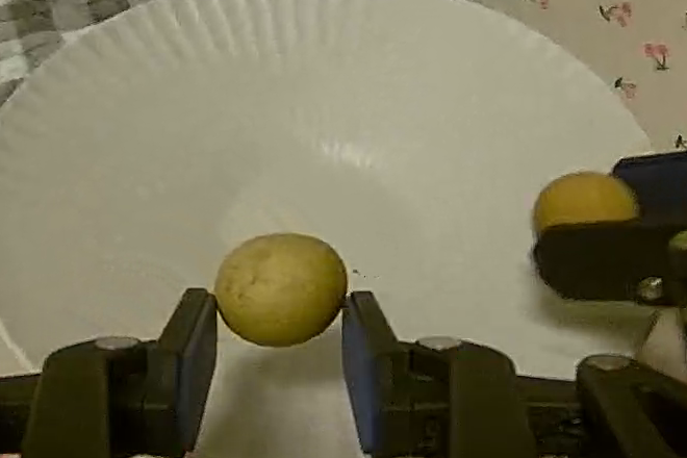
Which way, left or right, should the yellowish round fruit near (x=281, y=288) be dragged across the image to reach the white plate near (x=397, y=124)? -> Right.
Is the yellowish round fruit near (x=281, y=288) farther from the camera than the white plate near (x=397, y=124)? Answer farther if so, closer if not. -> Closer.
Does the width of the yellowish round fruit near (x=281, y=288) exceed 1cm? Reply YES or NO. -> YES.
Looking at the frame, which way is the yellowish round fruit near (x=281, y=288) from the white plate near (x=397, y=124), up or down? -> Down.
